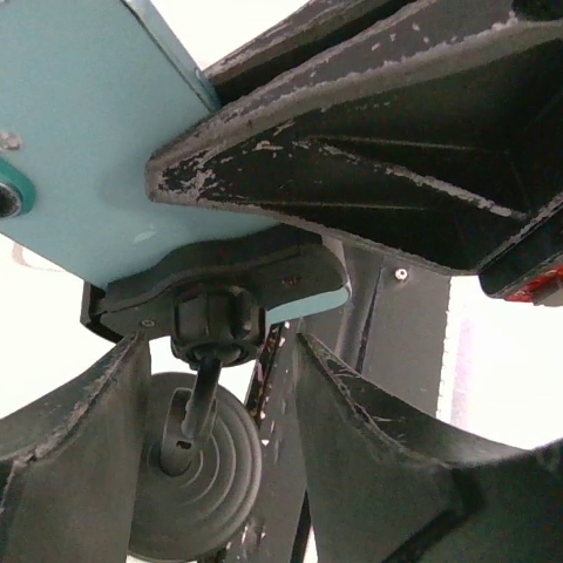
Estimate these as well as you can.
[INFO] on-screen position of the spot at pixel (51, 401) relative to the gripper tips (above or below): below
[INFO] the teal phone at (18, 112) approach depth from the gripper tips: 0.7 cm
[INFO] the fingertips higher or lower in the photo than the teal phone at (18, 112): lower
